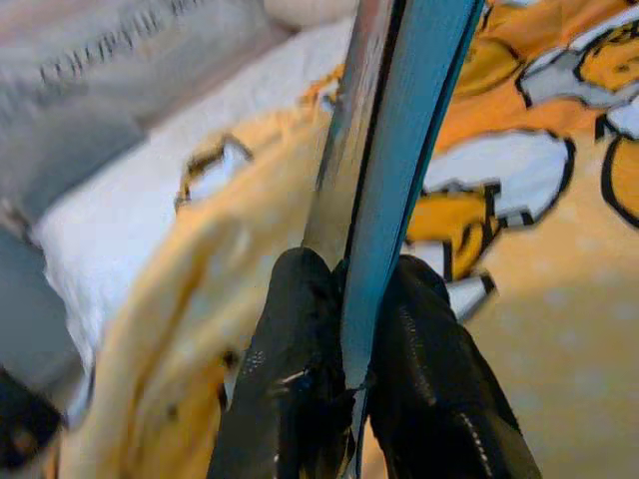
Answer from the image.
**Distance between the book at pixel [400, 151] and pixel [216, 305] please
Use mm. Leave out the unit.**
222

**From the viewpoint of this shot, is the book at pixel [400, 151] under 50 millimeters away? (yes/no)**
No.

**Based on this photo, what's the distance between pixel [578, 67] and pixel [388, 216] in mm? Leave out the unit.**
428

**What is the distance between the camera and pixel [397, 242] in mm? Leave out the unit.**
67

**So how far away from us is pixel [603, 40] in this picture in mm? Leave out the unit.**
402

